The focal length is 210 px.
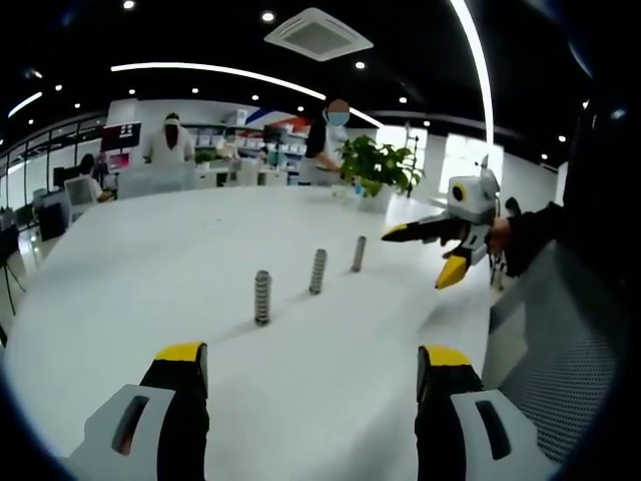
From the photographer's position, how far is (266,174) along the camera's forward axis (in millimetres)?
2924

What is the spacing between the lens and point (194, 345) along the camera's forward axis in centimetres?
8.6

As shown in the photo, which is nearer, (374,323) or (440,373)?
(440,373)

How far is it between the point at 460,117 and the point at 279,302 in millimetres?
4978

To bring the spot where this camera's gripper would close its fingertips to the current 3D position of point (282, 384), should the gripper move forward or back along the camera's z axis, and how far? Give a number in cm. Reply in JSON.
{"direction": "forward", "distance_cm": 2.5}

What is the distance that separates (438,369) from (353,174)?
0.885 m

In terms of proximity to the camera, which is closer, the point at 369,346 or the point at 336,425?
the point at 336,425

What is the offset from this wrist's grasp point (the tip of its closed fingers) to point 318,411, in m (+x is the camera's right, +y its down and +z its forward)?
(-0.002, 0.060, 0.005)

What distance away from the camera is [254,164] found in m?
2.548

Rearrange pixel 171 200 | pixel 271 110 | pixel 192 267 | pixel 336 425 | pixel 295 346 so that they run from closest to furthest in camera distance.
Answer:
1. pixel 336 425
2. pixel 295 346
3. pixel 192 267
4. pixel 171 200
5. pixel 271 110

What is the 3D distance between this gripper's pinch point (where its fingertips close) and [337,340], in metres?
0.088

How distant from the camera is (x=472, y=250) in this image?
0.697 ft

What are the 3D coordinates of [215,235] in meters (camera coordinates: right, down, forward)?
(-0.210, -0.025, 0.404)

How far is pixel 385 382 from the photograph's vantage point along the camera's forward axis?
5.87 inches

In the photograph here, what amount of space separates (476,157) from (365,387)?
205.85 inches

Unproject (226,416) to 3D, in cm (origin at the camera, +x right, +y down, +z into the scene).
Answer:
(-6.3, 11.7, 10.3)

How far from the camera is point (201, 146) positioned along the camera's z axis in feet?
12.752

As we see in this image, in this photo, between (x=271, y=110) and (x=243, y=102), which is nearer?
(x=243, y=102)

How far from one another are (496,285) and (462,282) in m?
2.799

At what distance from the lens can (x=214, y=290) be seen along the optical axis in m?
0.240

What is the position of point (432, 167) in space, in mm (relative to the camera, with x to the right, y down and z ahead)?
(2720, -1896, 4232)

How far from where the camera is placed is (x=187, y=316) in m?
0.187

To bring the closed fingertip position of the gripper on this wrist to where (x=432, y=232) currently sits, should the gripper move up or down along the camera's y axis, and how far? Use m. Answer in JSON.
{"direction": "up", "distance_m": 0.083}

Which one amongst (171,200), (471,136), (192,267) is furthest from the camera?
(471,136)

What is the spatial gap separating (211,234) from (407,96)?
4773mm

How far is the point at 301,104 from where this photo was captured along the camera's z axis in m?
4.493

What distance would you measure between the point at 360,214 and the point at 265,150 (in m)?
3.969
